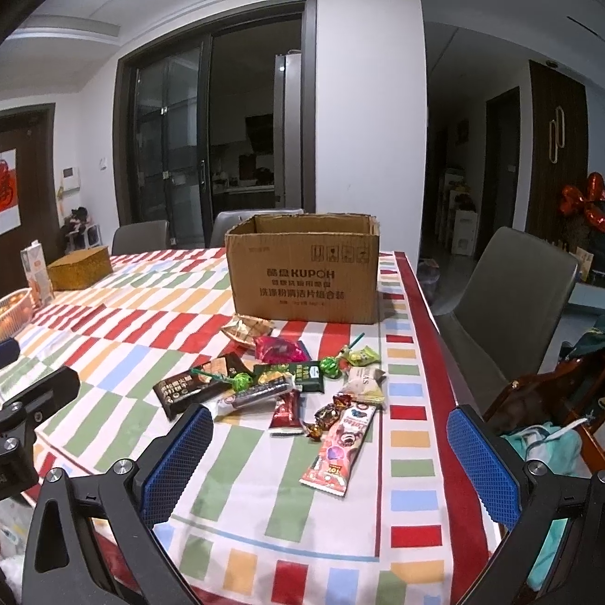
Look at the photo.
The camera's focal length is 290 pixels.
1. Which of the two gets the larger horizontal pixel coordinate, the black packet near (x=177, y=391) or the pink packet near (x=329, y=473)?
the pink packet
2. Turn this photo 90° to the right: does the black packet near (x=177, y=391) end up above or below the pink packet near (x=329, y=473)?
above
